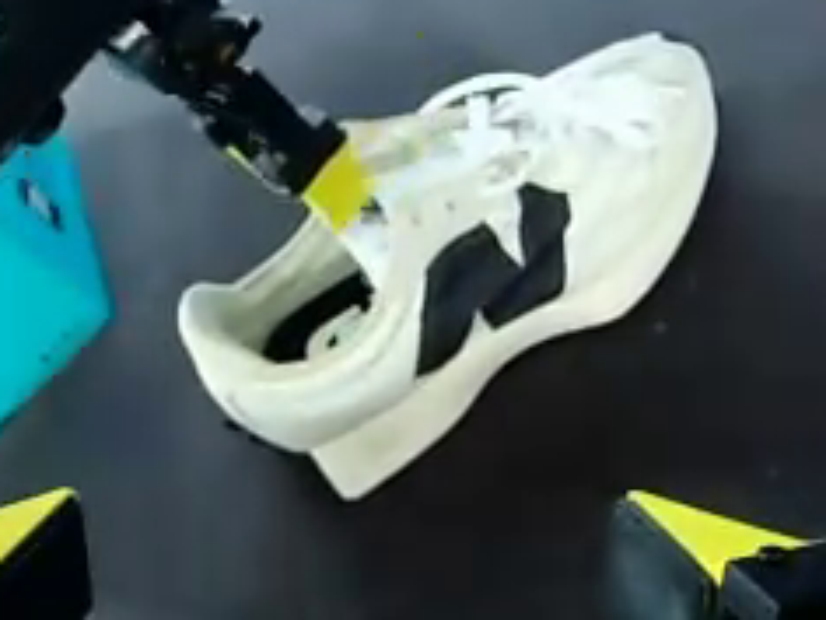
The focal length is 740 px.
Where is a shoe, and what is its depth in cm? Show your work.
Pixel: (537, 197)
Edges: (382, 119), (538, 344)
Size in the image = sqrt((538 - 382)^2 + (344 - 119)^2) = 274 px
Real size ≈ 12.3 cm
Distance = focal length * real size / size in the image = 740 * 12.3 / 274 = 33.2 cm
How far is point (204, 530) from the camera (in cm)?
38.2
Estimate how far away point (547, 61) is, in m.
0.468
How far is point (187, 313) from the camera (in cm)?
31.7
